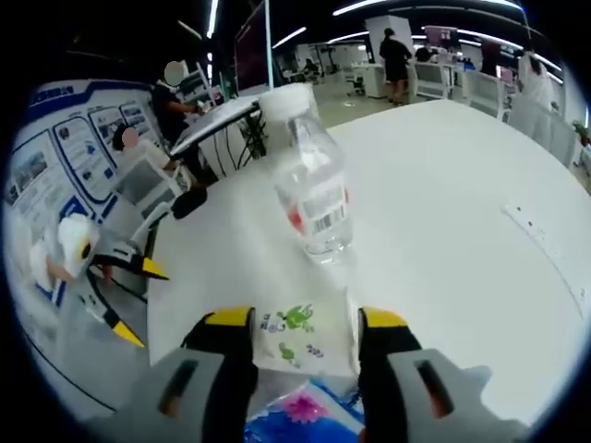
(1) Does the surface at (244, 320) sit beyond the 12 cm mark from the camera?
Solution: No.
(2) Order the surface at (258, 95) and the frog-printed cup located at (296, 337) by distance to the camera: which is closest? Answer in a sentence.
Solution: That would be the frog-printed cup located at (296, 337).
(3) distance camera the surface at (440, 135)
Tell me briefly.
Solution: Roughly 34.7 cm.
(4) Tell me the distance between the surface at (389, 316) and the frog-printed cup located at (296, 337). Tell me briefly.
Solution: Roughly 6.0 cm.
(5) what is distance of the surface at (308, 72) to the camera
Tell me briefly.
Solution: 445.7 cm or so.
